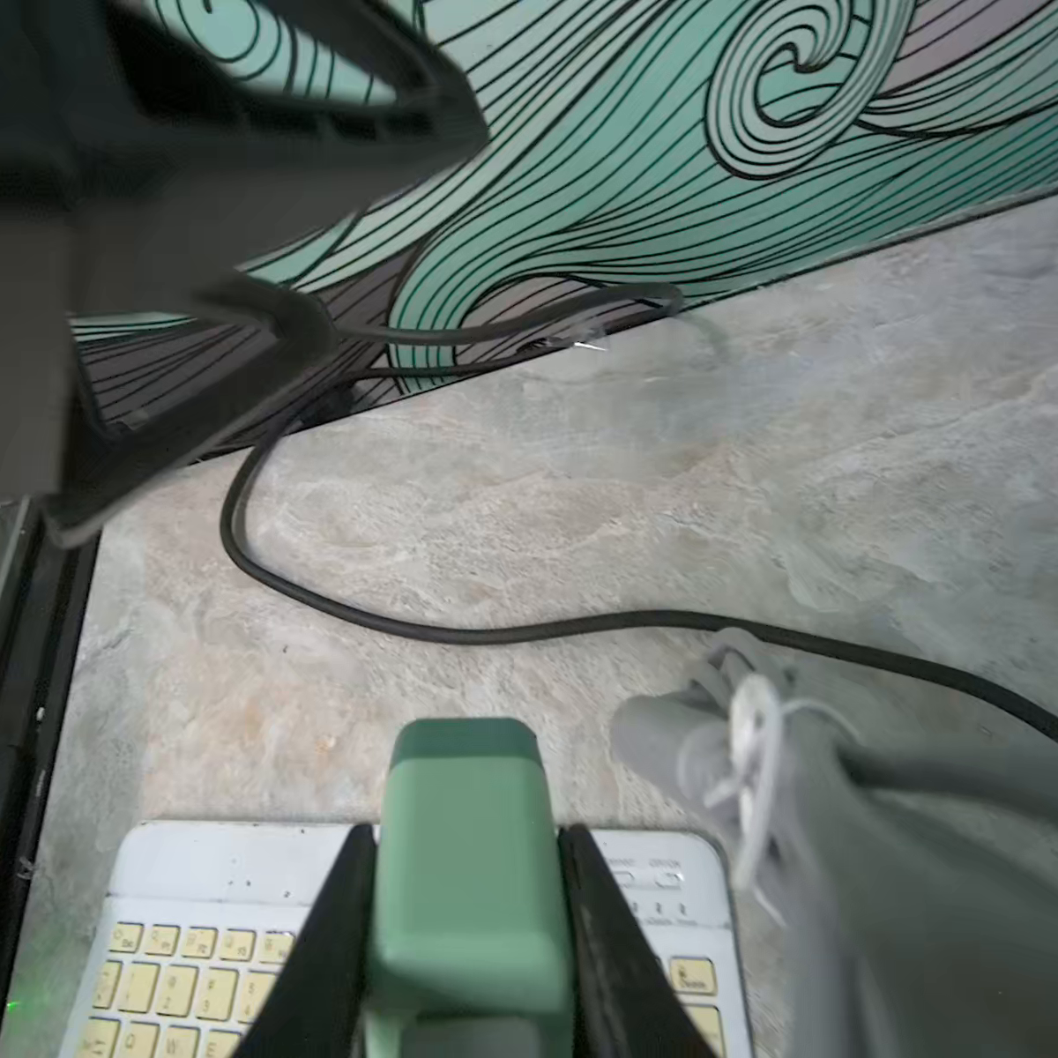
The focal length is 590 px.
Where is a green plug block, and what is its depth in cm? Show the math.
Location: (471, 949)
Edges: (375, 888), (562, 888)
Size in pixels = 562 - 375 = 187 px
Actual size ≈ 2.4 cm
Depth = focal length · actual size / size in pixels = 590 · 2.4 / 187 = 7.6 cm
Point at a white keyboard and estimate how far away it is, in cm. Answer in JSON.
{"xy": [212, 887], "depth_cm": 24.4}
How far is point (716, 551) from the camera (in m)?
0.284
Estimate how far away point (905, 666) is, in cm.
23.8
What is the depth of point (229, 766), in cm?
27.4
